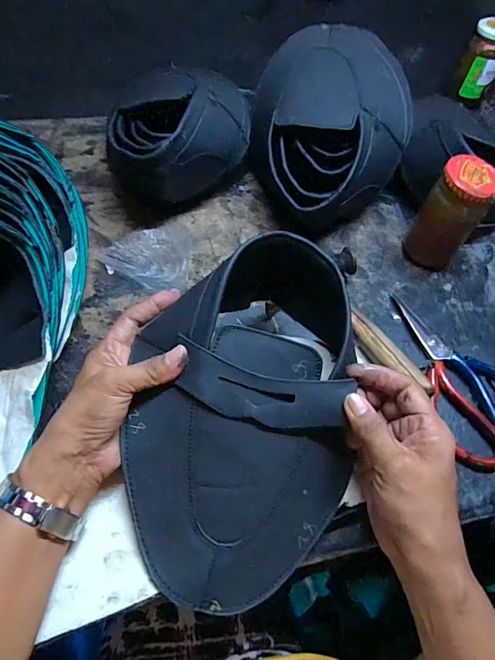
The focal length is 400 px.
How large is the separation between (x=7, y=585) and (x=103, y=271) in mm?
301

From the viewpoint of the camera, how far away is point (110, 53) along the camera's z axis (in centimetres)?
57.0

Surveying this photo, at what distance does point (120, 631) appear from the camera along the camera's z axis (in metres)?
0.346

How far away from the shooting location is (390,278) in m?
0.471

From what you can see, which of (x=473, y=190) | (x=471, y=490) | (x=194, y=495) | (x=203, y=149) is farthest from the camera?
(x=203, y=149)

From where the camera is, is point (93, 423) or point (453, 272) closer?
point (93, 423)

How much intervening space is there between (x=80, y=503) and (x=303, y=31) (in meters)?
0.572

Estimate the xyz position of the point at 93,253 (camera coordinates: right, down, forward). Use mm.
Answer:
(-175, -86, 457)

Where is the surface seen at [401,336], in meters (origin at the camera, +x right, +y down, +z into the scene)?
(0.163, 0.006, 0.426)

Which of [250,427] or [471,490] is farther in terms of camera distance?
[471,490]

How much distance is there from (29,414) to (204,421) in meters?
0.127

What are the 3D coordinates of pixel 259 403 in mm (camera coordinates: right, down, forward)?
(9, 53, 293)

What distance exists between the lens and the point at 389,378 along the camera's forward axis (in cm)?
29.2

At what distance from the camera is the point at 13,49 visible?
0.553 m

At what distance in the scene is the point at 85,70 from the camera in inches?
22.94

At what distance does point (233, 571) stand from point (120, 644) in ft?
0.494

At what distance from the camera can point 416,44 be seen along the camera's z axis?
2.130 feet

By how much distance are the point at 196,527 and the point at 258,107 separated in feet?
1.569

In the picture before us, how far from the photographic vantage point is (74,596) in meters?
0.270

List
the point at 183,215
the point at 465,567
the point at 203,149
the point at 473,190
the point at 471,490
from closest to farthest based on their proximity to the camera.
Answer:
1. the point at 465,567
2. the point at 471,490
3. the point at 473,190
4. the point at 203,149
5. the point at 183,215

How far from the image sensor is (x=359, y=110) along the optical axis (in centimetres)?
44.8

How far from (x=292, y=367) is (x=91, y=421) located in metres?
0.145
